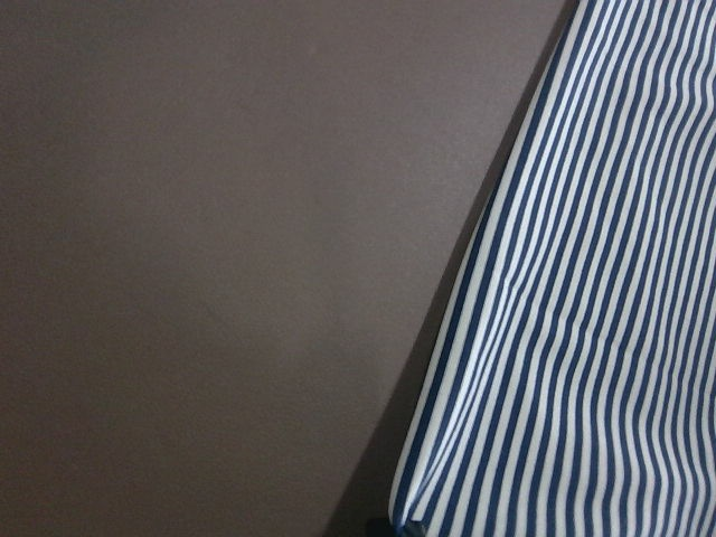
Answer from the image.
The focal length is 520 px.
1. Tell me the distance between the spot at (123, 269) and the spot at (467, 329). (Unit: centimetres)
11.1 cm
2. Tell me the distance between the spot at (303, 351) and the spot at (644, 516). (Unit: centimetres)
14.2 cm
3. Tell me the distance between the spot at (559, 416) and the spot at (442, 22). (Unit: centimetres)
15.1 cm
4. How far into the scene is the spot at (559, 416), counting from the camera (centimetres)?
18.6 cm
